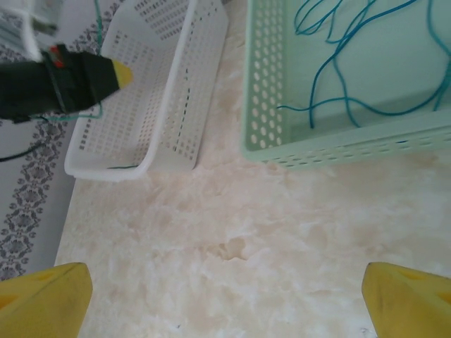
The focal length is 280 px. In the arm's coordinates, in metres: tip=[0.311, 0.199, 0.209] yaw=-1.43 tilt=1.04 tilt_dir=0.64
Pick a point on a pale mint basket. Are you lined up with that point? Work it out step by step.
Pale mint basket: at (276, 135)
Spot straight below the gripper: (374, 283)
Offset right in the picture ≈ -0.061 m
Offset up in the picture ≈ 0.154 m
Picture right, in the arm's axes = (cos(yaw), sin(yaw)) = (cos(-1.43), sin(-1.43)) = (0.140, -0.990)
Picture up, in the arm's axes = (-sin(yaw), cos(yaw)) = (0.990, 0.140)
Move = offset right × picture right + offset up × picture up = -0.061 × (0.140, -0.990) + 0.154 × (0.990, 0.140) = (0.144, 0.082) m
Target = tip + move = (0.311, 0.199) + (0.144, 0.082) = (0.455, 0.281) m
Distance to move = √(0.144² + 0.082²) = 0.166 m
Lined up (within 0.02 m)? 0.166 ≥ 0.02, so no
